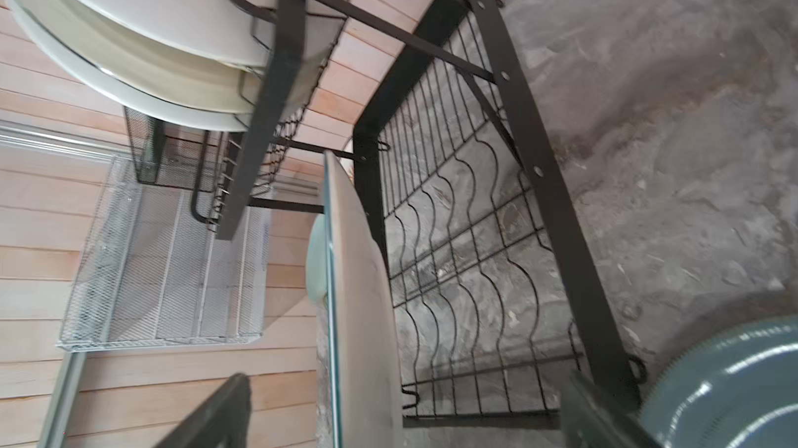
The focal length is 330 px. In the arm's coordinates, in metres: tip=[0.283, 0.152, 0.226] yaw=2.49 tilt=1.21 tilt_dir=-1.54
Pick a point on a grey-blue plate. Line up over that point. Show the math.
Grey-blue plate: pixel (774, 410)
Where the gripper would land: (685, 359)
Gap right in the picture: about 0.025 m
Gap up in the picture: about -0.021 m
Picture right, in the arm's axes = (cos(yaw), sin(yaw)) = (cos(2.49), sin(2.49)) = (-0.795, 0.606)
Picture up, in the arm's axes = (-sin(yaw), cos(yaw)) = (-0.606, -0.795)
Move = gap right * picture right + gap up * picture up = 0.025 * (-0.795, 0.606) + (-0.021) * (-0.606, -0.795) = (-0.007, 0.032) m
Target = tip + move = (0.283, 0.152) + (-0.007, 0.032) = (0.276, 0.184) m
Length of the move = sqrt((-0.007)^2 + 0.032^2) = 0.033 m
Lined up before moving (within 0.02 m)? 0.033 >= 0.02, so no
